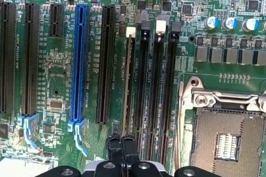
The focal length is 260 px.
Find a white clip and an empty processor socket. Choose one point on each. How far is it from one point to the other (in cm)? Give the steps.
White clip: pixel (130, 31), depth ≈ 18.0 cm
Empty processor socket: pixel (228, 140), depth ≈ 19.5 cm
Difference across the image ≈ 11.0 cm
Depth difference = 19.5 − 18.0 = 1.5 cm
Distance = √(difference across the image² + depth difference²) = √(11.0² + 1.5²) = 11.1 cm
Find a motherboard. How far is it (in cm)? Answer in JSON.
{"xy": [53, 81], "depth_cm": 21.4}
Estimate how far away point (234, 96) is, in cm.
19.0
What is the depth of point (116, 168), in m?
0.109
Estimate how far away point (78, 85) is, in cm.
20.4
